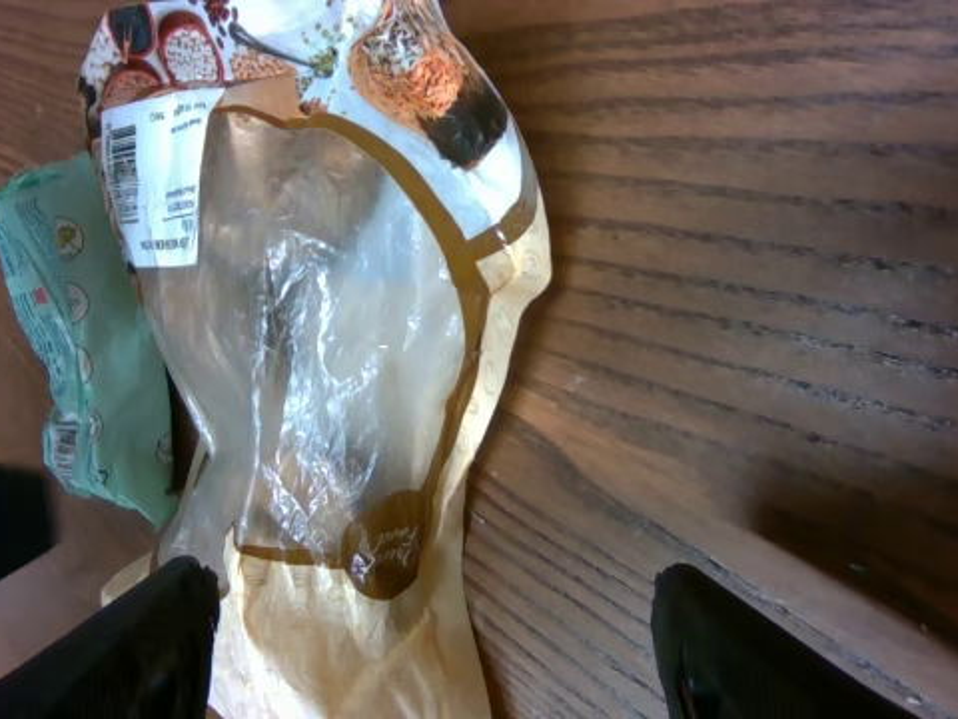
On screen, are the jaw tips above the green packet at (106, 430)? no
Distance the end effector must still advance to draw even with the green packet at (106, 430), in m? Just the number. 0.102
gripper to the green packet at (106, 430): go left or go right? left
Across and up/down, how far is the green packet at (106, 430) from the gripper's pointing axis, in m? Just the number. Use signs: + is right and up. -0.108, -0.034
